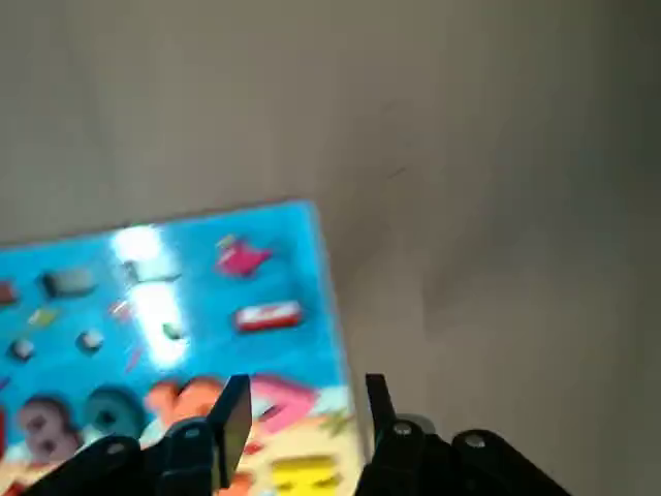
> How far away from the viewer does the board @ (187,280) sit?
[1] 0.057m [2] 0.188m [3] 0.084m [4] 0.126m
2
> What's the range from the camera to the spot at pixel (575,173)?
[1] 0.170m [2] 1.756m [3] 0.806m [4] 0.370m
1
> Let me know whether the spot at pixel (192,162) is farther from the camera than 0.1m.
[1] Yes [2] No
1
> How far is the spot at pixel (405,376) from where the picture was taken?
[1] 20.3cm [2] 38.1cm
1
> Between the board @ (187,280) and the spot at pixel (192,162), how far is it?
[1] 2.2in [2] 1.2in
1
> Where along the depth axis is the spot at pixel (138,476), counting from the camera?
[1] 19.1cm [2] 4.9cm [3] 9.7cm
3
